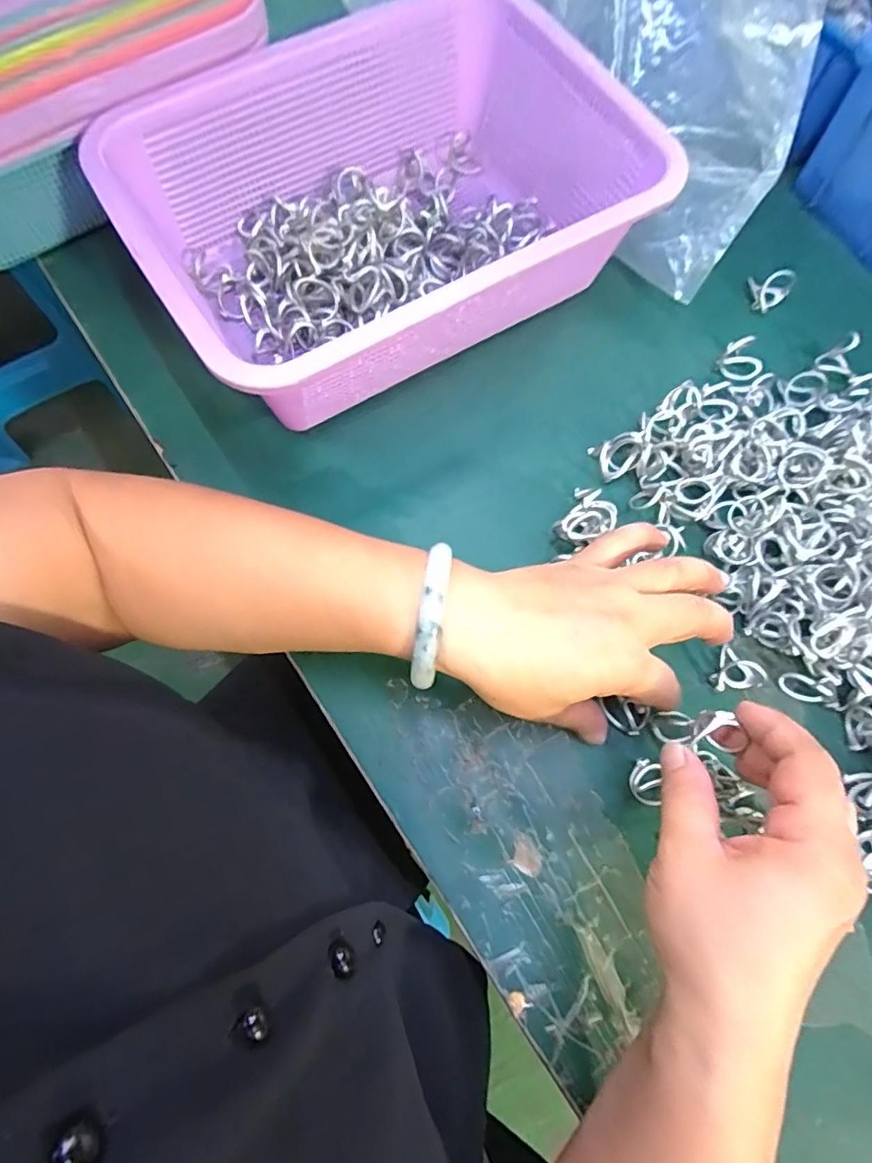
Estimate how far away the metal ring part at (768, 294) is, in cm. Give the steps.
Edges: (748, 292), (796, 278)
True span ≈ 3.5 cm
Apparent span = √((796 − 748)² + (292 − 278)²) = 50 px
Focal length ≈ 540 px
Depth = focal length × true span / apparent span = 540 × 3.5 / 50 = 37.8 cm
